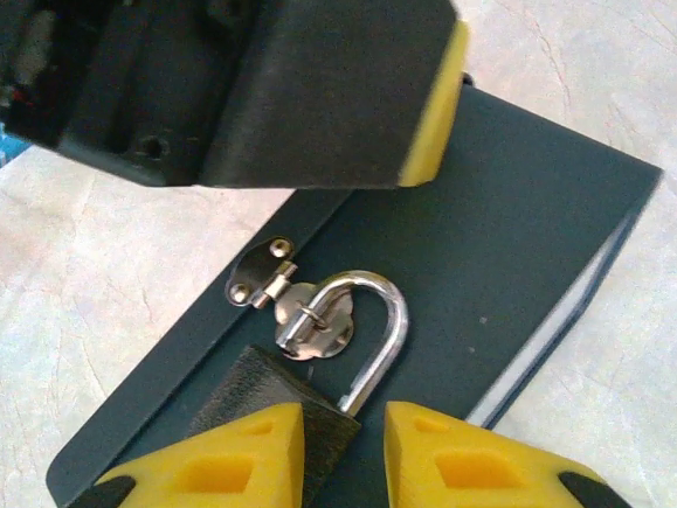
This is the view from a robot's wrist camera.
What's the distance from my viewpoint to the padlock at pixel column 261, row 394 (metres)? around 0.107 m
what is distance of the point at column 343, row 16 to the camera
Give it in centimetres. around 7.4 cm
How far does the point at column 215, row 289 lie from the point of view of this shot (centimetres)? around 12.9 cm
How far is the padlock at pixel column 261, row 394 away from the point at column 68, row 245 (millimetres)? around 317 mm
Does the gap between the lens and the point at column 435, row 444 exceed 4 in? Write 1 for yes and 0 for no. 0
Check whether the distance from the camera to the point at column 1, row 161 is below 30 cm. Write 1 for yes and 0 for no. 0
